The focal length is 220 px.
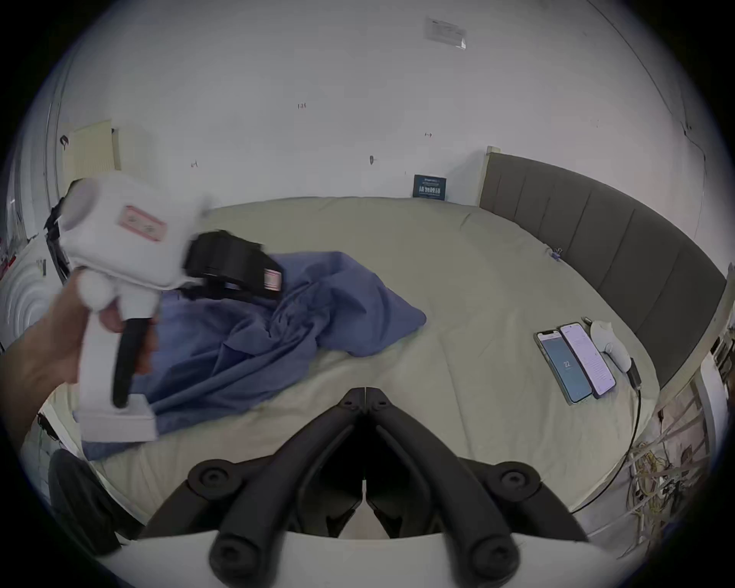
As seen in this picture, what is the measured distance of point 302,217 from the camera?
0.682 metres

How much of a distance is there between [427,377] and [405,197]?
1002 millimetres

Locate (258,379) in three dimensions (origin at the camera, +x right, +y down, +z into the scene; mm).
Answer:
(-122, 96, 214)

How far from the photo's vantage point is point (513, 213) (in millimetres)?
708

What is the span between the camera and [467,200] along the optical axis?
105.3cm

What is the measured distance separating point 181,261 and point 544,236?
1.094m

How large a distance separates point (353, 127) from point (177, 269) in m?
0.918

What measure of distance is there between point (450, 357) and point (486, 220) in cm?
66.9

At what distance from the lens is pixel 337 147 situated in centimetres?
87.0

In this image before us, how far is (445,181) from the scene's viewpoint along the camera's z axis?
3.261 ft

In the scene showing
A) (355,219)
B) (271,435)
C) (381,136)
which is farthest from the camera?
(381,136)

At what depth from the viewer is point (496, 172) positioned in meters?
0.799

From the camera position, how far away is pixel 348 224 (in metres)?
0.620

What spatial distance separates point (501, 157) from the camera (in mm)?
745

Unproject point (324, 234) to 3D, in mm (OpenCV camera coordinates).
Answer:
(-114, -160, 559)

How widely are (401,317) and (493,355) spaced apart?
5.82 inches

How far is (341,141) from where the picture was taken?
85.3 centimetres

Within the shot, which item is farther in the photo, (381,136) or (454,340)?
(381,136)

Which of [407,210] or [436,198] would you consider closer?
[407,210]

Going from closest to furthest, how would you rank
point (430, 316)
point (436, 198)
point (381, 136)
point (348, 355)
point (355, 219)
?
point (348, 355), point (430, 316), point (355, 219), point (381, 136), point (436, 198)

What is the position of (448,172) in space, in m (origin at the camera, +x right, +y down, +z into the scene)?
(0.417, -0.632, 0.966)

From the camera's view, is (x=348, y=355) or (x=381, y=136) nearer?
(x=348, y=355)

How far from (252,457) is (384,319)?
22.7 cm
